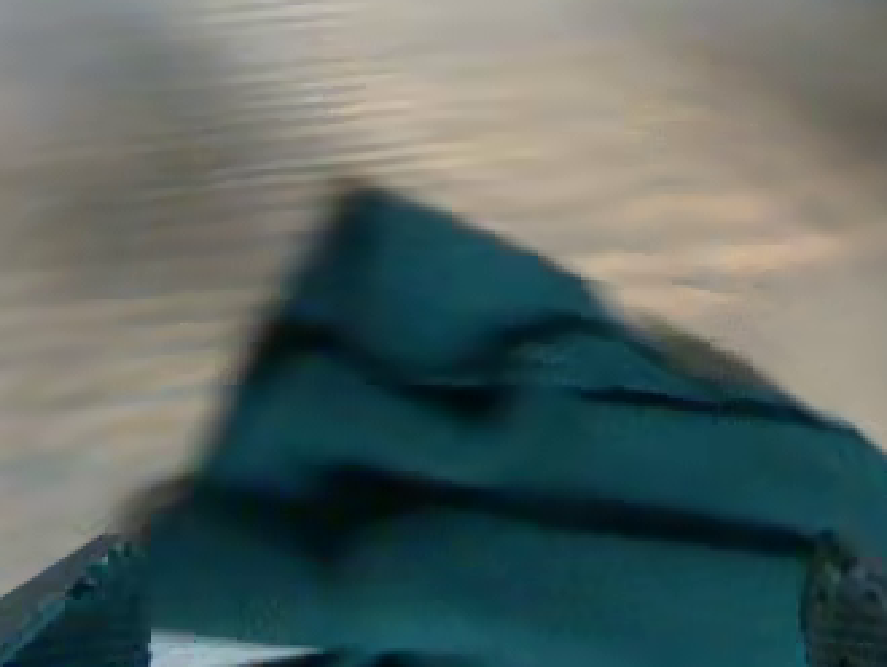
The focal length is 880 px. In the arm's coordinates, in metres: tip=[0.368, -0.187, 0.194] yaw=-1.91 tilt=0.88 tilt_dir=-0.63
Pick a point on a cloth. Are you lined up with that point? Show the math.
Cloth: at (501, 509)
Going straight down, the gripper lands at: (252, 596)
Gap right in the image ≈ 0.067 m
Gap up in the image ≈ 0.025 m
Image right, in the arm's axes = (cos(yaw), sin(yaw)) = (cos(-1.91), sin(-1.91)) = (-0.333, -0.943)
Image up, in the arm's axes = (-sin(yaw), cos(yaw)) = (0.943, -0.333)
Move = gap right × image right + gap up × image up = 0.067 × (-0.333, -0.943) + 0.025 × (0.943, -0.333) = (0.001, -0.072) m
New position = tip + move = (0.368, -0.187) + (0.001, -0.072) = (0.369, -0.259) m
Distance to move = √(0.001² + (-0.072)²) = 0.072 m
Lined up (within 0.02 m)? 0.072 ≥ 0.02, so no
